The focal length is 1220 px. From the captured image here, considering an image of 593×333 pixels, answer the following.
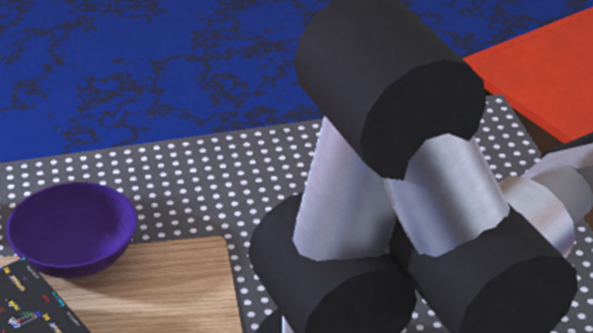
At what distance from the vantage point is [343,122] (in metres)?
0.919

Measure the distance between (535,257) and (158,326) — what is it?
0.403 meters

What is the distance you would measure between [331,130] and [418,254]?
122 mm

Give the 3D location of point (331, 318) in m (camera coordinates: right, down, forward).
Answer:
(0.028, 0.124, 1.002)

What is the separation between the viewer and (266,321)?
1.136 metres

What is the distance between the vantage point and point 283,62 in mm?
2890

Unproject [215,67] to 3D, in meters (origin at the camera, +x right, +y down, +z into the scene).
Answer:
(-0.190, -0.234, 2.876)

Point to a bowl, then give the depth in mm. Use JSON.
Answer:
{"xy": [72, 229], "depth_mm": 1278}

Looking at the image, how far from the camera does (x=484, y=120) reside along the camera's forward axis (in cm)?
145.0

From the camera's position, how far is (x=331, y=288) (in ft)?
3.227

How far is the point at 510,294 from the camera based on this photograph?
0.943 m

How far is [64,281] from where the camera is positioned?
1.222 metres

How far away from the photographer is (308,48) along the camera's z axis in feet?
3.146
